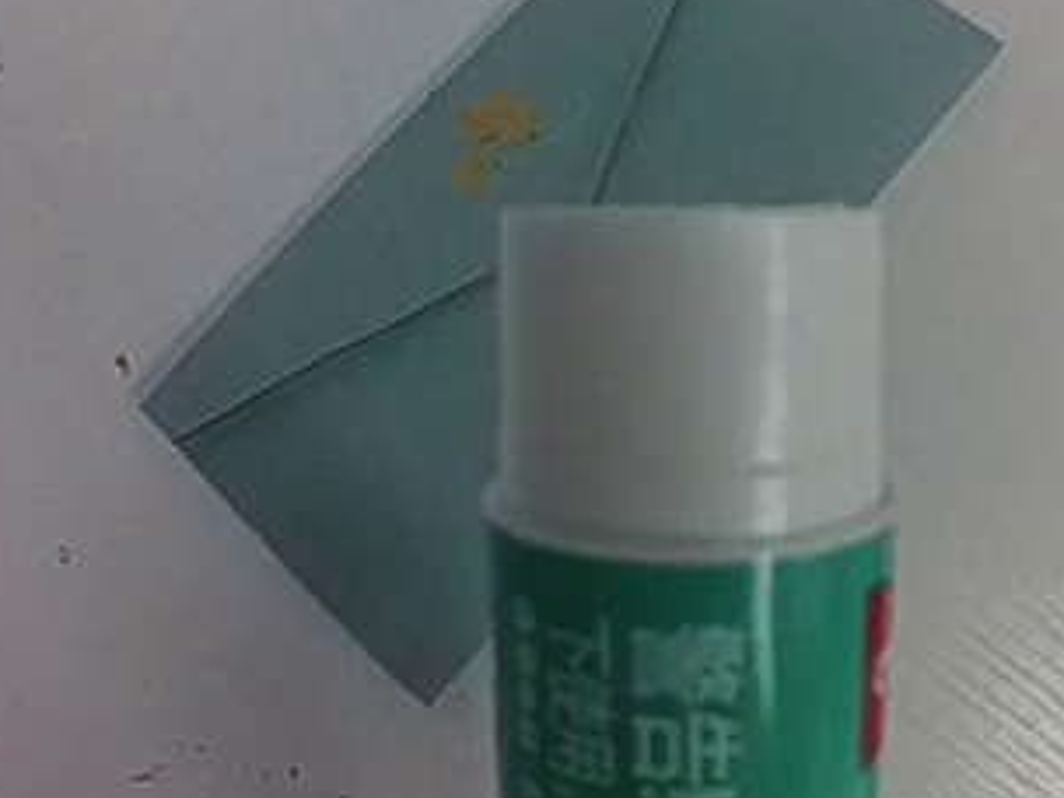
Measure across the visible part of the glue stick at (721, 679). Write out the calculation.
Physical size: about 1.8 cm
Edge pixels: (495, 679), (890, 679)
Size in pixels = 890 - 495 = 395 px
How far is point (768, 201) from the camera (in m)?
0.294
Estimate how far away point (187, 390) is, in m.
0.290
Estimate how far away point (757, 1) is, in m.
0.315
